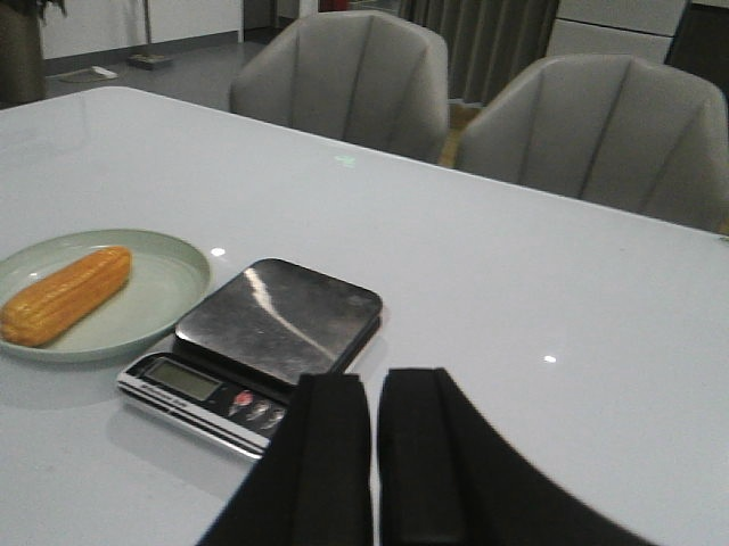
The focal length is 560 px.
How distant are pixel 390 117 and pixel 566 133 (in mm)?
357

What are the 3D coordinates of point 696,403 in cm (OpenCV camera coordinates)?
(28.8, 12.4, 48.6)

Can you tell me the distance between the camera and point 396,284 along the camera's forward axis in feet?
1.97

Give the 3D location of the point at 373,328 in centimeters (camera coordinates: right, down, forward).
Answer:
(1.0, 5.9, 48.0)

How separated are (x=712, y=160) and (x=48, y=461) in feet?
3.30

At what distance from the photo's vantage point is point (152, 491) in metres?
0.36

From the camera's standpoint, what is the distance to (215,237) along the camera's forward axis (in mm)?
651

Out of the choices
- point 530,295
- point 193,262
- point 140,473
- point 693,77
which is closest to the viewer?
point 140,473

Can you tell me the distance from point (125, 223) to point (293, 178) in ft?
0.82

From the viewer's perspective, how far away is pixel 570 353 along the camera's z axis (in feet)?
1.73

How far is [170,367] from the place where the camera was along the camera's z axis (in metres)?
0.43

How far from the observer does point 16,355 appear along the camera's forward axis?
1.487 feet

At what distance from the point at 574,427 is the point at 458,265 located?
0.799 feet

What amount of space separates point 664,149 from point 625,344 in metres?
0.61

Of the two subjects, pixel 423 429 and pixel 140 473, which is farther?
pixel 140 473

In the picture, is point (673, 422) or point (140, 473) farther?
point (673, 422)

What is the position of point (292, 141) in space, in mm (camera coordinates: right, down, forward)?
(-117, -200, 951)

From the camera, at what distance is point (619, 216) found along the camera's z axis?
808mm

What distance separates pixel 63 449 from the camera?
383mm

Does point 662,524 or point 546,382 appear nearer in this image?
point 662,524

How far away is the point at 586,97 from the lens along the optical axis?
1.08 meters

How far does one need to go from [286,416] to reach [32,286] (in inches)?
17.50

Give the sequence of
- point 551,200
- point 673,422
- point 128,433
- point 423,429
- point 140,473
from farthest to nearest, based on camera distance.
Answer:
point 551,200
point 673,422
point 128,433
point 140,473
point 423,429
